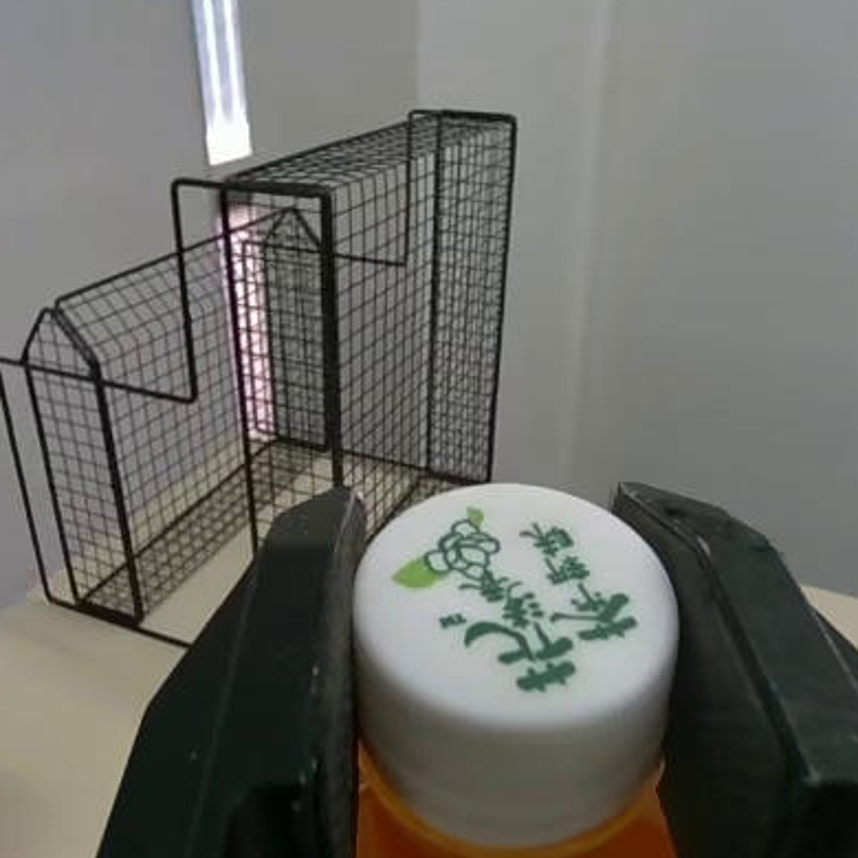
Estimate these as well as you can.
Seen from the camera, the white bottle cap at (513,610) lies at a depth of 8 cm.
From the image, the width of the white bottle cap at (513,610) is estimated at 3 cm.
